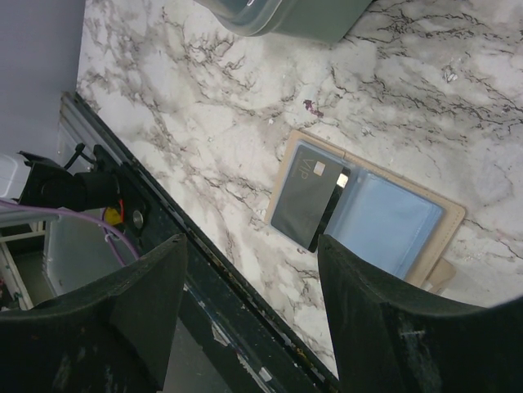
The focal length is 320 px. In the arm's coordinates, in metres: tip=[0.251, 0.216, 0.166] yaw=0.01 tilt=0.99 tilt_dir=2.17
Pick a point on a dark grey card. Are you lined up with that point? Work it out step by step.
Dark grey card: pixel (304, 204)
Where the gripper would land if it went straight down: (374, 206)
Gap right in the image: about -0.063 m
Gap up in the image: about -0.001 m
Image right, in the arm's axes = (cos(yaw), sin(yaw)) = (cos(0.01), sin(0.01)) = (1.000, 0.010)
Image up, in the arm's axes = (-sin(yaw), cos(yaw)) = (-0.010, 1.000)
Move = gap right * image right + gap up * image up = -0.063 * (1.000, 0.010) + (-0.001) * (-0.010, 1.000) = (-0.063, -0.002) m
Target = tip + move = (0.251, 0.216) + (-0.063, -0.002) = (0.188, 0.214) m
Length of the move = sqrt((-0.063)^2 + (-0.002)^2) = 0.063 m
Lined up (within 0.02 m)? 0.063 >= 0.02, so no
